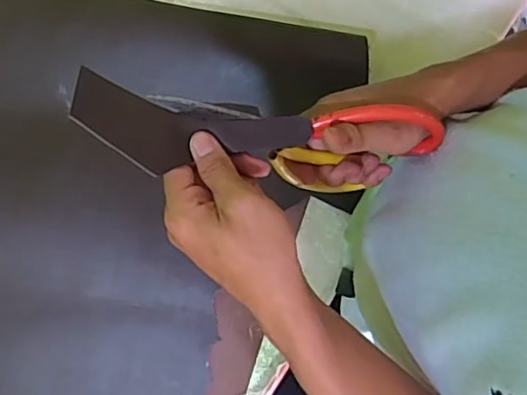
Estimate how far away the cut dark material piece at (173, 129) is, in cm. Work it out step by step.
Endpoints: (73, 94), (304, 146)
True size ≈ 15.3 cm
Size in the image = √((304 - 73)² + (146 - 94)²) = 237 px
Focal length ≈ 570 px
Distance = focal length · true size / size in the image = 570 · 15.3 / 237 = 36.8 cm
